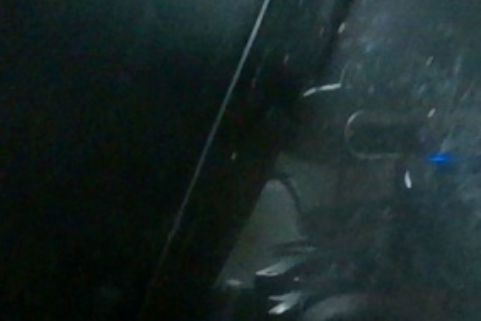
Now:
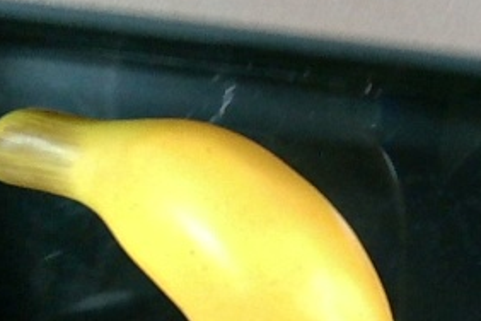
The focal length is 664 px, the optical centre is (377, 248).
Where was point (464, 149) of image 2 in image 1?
out of view
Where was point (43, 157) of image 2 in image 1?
out of view
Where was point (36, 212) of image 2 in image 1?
[417, 174]
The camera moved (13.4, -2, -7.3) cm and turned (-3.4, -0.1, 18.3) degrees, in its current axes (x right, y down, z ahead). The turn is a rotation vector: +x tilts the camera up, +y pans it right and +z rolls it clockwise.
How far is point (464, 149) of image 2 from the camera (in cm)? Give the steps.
Match in image 1: out of view, so can't triangulate
Depth: about 23.9 cm
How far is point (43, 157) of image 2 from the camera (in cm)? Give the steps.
Match in image 1: out of view, so can't triangulate
Depth: about 13.8 cm
